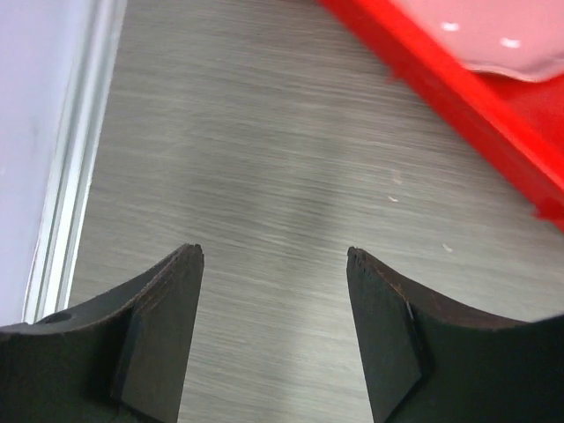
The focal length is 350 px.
### to reach the pink dustpan seen at column 512, row 39 do the jaws go right?
Yes

### Tell me whether the jaws would still fall short of the pink dustpan seen at column 512, row 39 once pushed 7 centimetres along their axis.
Yes

